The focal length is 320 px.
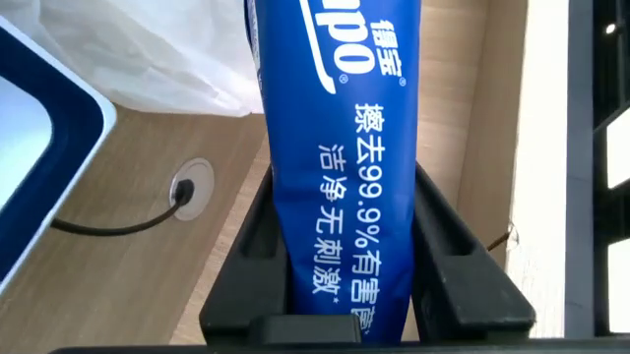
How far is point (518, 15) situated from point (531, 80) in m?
0.097

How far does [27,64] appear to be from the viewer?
0.322 feet

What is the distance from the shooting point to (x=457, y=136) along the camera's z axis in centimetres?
38.9

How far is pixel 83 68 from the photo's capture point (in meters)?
0.177

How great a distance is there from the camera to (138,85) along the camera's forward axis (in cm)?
20.4

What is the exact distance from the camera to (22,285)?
0.579 feet

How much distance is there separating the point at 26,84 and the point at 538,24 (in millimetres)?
282

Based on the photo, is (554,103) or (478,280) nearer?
(478,280)

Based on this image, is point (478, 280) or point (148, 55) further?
point (148, 55)

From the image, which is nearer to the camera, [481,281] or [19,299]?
[481,281]

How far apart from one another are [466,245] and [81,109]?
13.5 centimetres

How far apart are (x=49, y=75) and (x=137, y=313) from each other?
0.222 metres

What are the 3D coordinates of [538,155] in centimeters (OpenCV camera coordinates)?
(12.1, -1.1, 17.4)

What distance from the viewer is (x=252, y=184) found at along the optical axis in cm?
38.0

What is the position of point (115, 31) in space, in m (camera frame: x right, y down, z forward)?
(-0.102, -0.074, 0.163)

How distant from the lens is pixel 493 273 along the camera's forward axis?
76mm

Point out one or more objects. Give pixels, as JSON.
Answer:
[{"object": "pack", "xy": [339, 147]}, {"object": "bag", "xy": [168, 49]}]

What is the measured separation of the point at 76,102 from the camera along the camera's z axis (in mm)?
113
